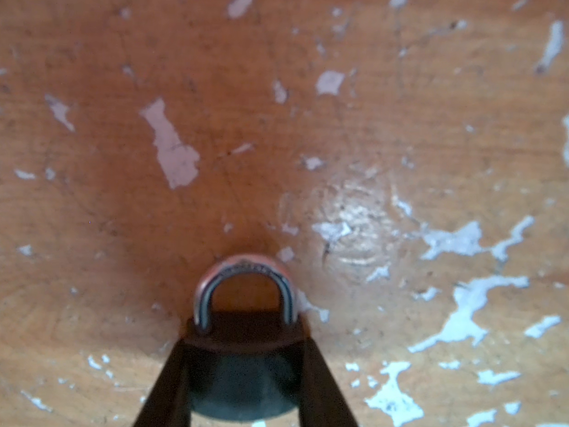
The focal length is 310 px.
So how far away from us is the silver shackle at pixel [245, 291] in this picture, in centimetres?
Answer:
That's 9 centimetres.
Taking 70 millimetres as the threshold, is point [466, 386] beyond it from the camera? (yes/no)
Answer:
yes
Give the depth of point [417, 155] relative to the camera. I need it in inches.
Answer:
Somewhere near 3 inches.
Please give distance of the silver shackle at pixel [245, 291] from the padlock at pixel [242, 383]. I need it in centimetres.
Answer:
About 2 centimetres apart.
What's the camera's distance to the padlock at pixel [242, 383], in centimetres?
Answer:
I'd estimate 8 centimetres.
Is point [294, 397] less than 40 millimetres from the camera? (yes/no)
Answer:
no
